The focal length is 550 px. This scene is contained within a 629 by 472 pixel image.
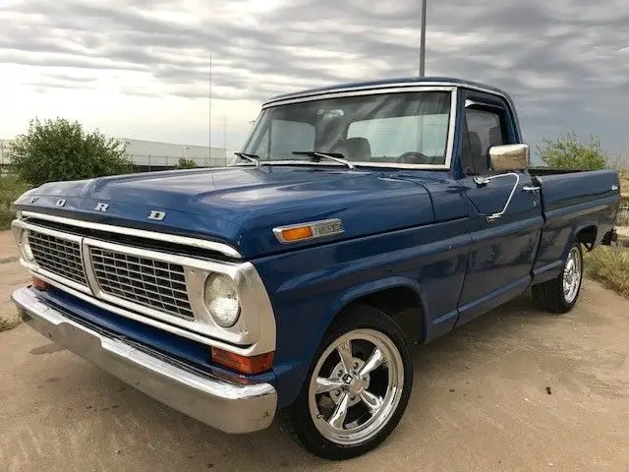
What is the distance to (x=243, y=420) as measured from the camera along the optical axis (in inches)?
85.4

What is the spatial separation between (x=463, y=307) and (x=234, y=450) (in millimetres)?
1603

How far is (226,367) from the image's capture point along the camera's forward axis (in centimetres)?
230

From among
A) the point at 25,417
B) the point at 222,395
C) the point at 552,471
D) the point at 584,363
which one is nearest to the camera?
the point at 222,395

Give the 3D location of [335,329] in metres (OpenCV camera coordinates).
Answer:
(0.10, 0.43, 2.54)

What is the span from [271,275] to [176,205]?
1.78 feet

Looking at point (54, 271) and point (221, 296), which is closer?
point (221, 296)

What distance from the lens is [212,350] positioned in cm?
233

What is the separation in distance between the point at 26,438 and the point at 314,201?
1.96m

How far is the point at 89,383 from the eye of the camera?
3.51m

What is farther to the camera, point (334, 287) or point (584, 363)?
point (584, 363)

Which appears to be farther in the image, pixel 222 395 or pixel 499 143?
pixel 499 143

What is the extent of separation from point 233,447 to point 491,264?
1.99 metres

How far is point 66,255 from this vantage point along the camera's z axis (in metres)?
2.98

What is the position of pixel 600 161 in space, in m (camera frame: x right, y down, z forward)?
(8.02, -2.08, 15.49)

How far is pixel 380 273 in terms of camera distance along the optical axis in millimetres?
2668

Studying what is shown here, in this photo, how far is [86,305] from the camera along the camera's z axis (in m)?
3.01

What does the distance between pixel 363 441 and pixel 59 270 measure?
1.91 m

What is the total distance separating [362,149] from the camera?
368 cm

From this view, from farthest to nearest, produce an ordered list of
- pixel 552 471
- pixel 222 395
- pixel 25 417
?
pixel 25 417
pixel 552 471
pixel 222 395

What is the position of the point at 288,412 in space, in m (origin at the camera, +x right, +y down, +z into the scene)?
(-0.12, 0.80, 2.50)

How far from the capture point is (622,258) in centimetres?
685

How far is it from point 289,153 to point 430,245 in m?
1.45
